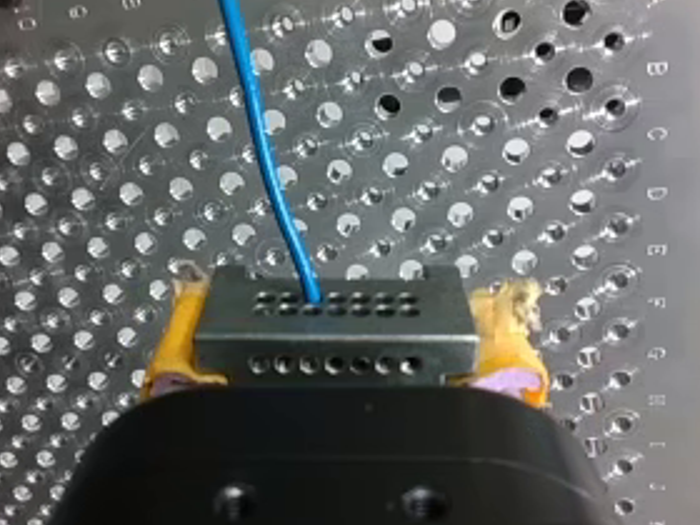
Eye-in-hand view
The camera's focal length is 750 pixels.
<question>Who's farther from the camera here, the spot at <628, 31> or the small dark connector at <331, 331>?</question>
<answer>The spot at <628, 31></answer>
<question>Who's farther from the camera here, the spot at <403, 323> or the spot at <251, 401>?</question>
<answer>The spot at <403, 323></answer>
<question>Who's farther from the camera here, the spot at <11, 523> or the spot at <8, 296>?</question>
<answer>The spot at <11, 523></answer>
